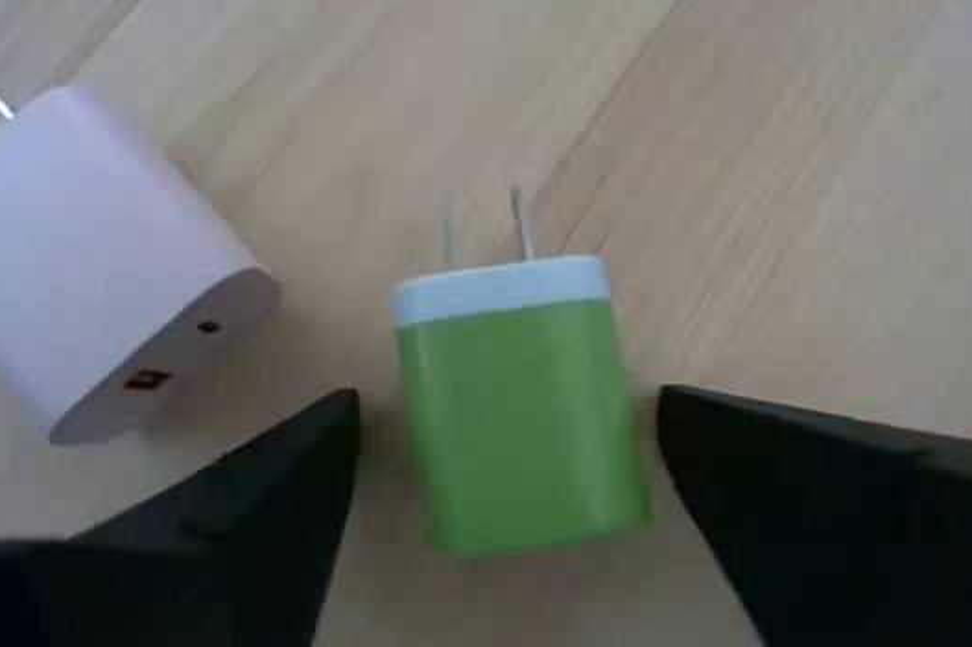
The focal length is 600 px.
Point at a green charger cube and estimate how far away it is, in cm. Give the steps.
Pixel: (513, 378)
Opposite edges: (493, 265), (542, 545)
Apparent size = √((542 - 493)² + (545 - 265)²) = 284 px
Physical size ≈ 3.8 cm
Depth = focal length × physical size / apparent size = 600 × 3.8 / 284 = 8.0 cm
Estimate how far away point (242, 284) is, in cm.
9.8
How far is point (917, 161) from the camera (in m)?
0.120
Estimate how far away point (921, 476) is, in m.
0.061
